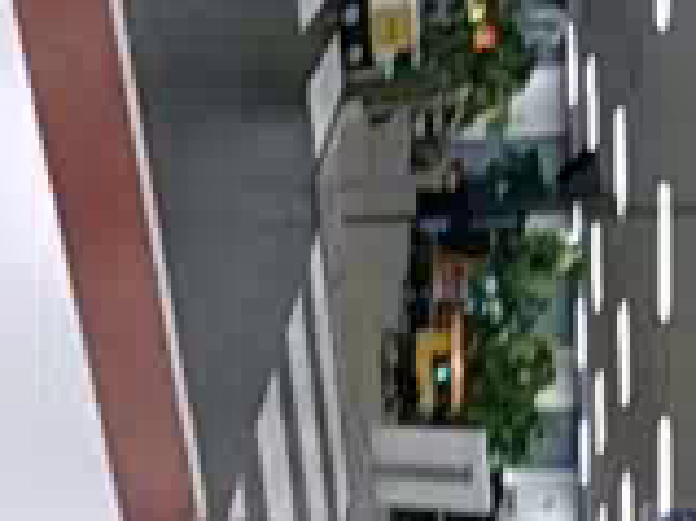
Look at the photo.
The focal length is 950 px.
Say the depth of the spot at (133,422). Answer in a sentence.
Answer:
In camera coordinates, the spot at (133,422) has a depth of 3.18 m.
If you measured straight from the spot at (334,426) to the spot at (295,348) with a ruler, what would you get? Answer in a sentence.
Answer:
The distance separating the spot at (334,426) and the spot at (295,348) is roughly 1.29 m.
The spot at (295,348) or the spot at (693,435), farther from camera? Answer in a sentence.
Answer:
Of the spot at (295,348) and the spot at (693,435), the camera is farther from the spot at (693,435).
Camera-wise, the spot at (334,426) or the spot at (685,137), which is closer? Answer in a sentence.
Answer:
When the spot at (334,426) and the spot at (685,137) are compared by distance to the camera, the closer is the spot at (334,426).
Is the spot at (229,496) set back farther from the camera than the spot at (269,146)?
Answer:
no
